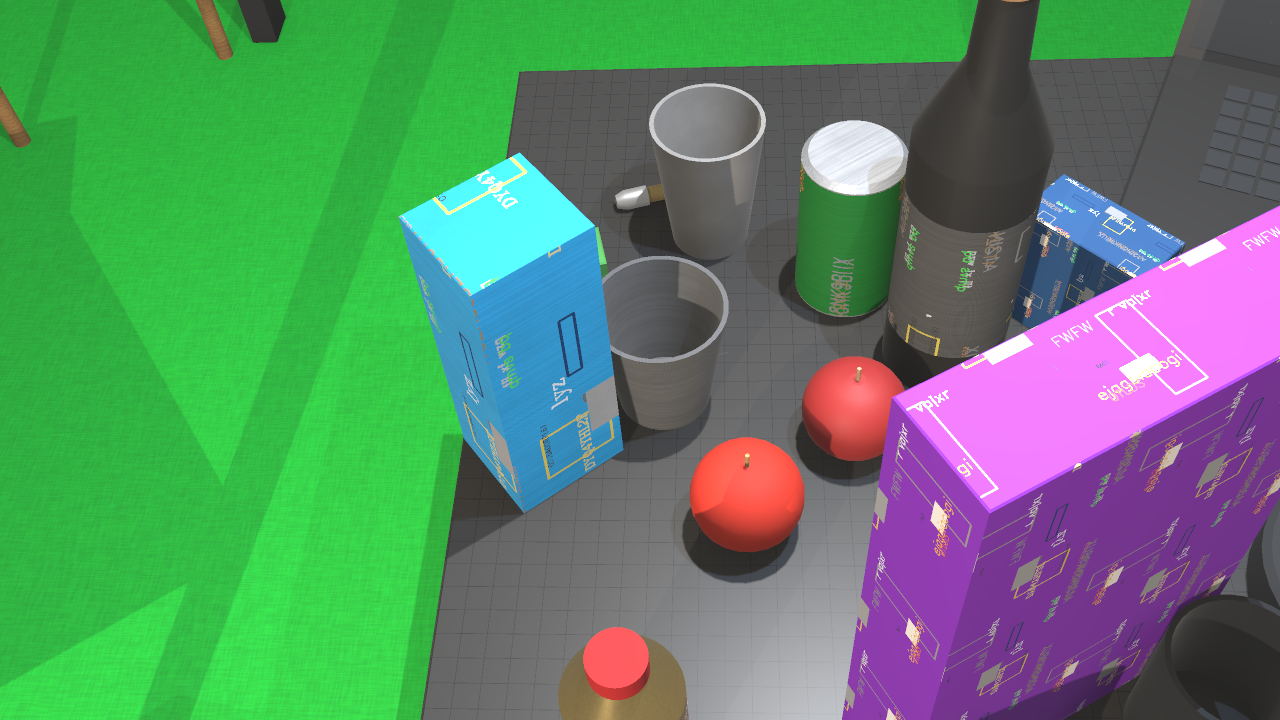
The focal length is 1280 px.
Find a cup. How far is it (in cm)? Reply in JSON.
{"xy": [662, 327], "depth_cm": 83.0}
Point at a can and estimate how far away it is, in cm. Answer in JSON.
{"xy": [848, 216], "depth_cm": 78.5}
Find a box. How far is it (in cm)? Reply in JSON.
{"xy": [519, 326], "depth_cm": 66.4}
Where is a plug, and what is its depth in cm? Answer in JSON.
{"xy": [639, 196], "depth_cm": 92.9}
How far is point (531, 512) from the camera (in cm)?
78.4
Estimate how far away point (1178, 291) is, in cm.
47.8
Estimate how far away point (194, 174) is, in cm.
214.9
